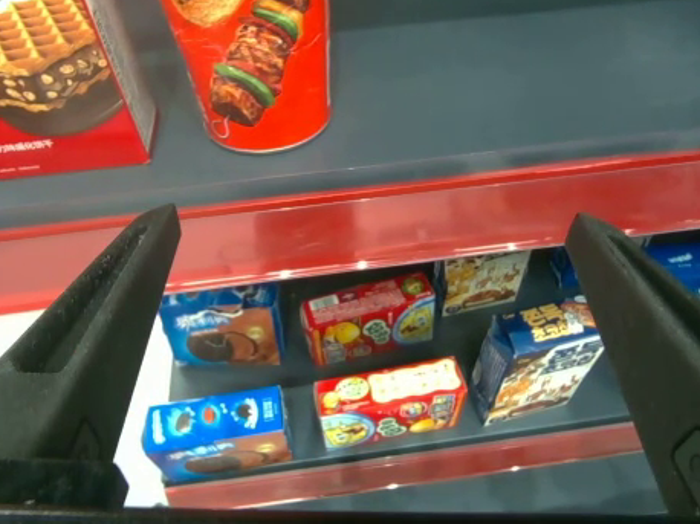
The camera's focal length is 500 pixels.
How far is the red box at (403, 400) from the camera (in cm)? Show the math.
Real size ≈ 13.8 cm
Endpoints: (320, 416), (466, 388)
Size in the image = √((466 − 320)² + (416 − 388)²) = 149 px
Depth = focal length × real size / size in the image = 500 × 13.8 / 149 = 46.3 cm
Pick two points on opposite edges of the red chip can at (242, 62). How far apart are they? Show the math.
Real size ≈ 5.8 cm
Endpoints: (187, 63), (327, 61)
Size in the image = √((327 − 187)² + (63 − 61)²) = 140 px
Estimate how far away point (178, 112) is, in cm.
24.9
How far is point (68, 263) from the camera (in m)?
0.21
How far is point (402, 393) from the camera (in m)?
0.46
